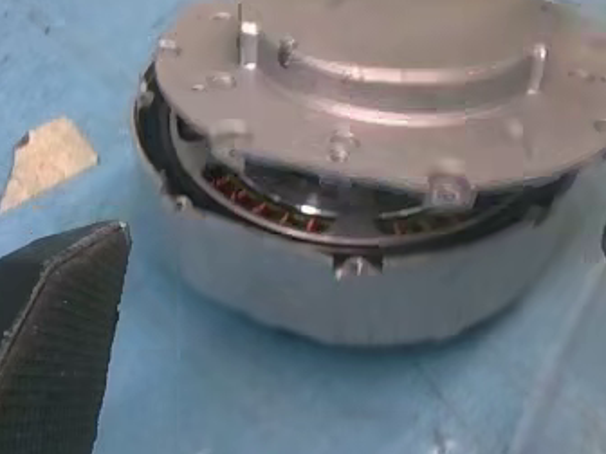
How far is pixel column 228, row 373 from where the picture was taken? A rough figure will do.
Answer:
About 0.14 metres.
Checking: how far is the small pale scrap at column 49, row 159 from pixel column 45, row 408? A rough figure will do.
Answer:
Roughly 0.12 metres in a straight line.
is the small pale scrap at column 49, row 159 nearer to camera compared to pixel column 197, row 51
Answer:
No
